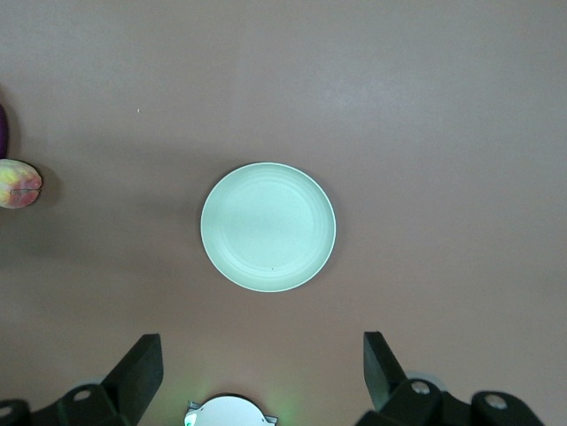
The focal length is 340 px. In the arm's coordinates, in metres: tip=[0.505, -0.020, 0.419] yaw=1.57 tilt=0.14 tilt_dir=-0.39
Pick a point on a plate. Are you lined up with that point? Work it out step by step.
Plate: at (268, 226)
Spot straight below the gripper: (290, 188)
Offset right in the image ~ -0.037 m
Offset up in the image ~ -0.066 m
Image right, in the arm's axes = (cos(yaw), sin(yaw)) = (cos(1.57), sin(1.57)) = (0.001, 1.000)
Image up, in the arm's axes = (-sin(yaw), cos(yaw)) = (-1.000, 0.001)
Move = offset right * image right + offset up * image up = -0.037 * (0.001, 1.000) + (-0.066) * (-1.000, 0.001) = (0.066, -0.037) m
Target = tip + move = (0.505, -0.020) + (0.066, -0.037) = (0.571, -0.057) m
Distance to move = sqrt(0.066**2 + (-0.037)**2) = 0.076 m
Lined up (within 0.02 m)? 0.076 >= 0.02, so no
